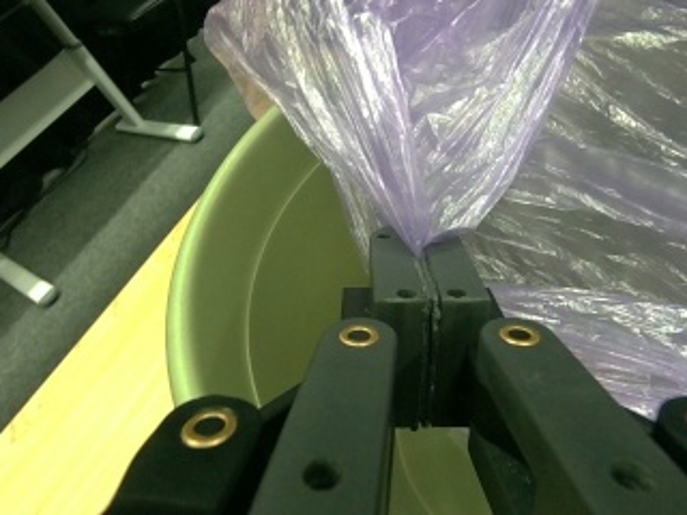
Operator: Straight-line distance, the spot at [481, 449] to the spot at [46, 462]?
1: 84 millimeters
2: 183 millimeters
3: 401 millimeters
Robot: 3
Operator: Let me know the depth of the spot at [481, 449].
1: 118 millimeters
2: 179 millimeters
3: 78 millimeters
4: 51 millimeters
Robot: 3
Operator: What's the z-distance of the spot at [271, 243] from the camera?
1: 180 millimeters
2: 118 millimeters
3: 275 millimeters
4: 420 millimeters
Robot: 1
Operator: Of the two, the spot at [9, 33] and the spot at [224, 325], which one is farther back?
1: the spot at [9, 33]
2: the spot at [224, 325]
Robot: 1
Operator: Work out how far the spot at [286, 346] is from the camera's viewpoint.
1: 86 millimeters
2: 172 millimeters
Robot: 2
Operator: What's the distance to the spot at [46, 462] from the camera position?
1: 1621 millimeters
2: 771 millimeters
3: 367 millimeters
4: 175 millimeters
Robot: 3
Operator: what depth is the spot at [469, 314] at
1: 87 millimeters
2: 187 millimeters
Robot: 1
